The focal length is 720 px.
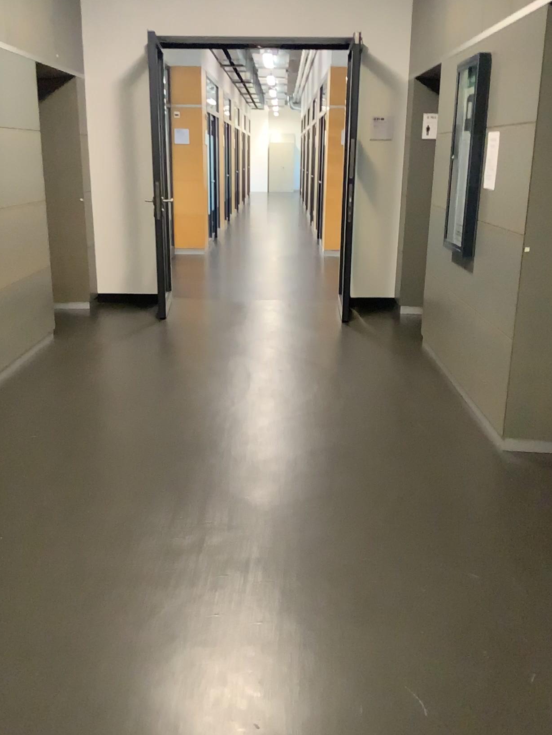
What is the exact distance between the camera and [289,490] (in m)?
3.20

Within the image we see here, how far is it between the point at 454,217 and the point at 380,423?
1426 mm

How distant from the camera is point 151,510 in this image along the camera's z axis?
9.84 ft

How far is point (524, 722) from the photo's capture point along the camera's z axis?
1.93 m

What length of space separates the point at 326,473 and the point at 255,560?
0.82 meters

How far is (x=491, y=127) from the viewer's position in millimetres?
3835

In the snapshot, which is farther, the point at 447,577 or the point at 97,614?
the point at 447,577

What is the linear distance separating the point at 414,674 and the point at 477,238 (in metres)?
2.65

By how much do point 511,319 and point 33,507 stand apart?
235 cm

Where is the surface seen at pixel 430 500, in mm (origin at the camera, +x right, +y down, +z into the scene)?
(671, 576, 3129)

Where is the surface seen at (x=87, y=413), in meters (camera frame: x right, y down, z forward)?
(-1.08, 0.26, 4.10)

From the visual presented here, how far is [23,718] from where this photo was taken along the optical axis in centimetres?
190

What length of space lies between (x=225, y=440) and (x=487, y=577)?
5.25 feet

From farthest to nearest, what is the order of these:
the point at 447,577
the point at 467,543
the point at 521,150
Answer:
the point at 521,150 > the point at 467,543 > the point at 447,577

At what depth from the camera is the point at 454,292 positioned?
14.7 feet

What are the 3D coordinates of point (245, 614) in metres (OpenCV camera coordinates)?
(-0.10, 0.81, 2.35)

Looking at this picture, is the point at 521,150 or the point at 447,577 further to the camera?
the point at 521,150

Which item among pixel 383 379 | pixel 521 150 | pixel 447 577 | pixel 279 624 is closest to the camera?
pixel 279 624

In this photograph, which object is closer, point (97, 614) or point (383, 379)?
point (97, 614)

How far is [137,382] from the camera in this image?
462cm

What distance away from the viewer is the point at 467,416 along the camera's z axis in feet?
13.5

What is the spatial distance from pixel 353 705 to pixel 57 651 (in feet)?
2.91

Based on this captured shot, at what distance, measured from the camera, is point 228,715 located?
193 cm
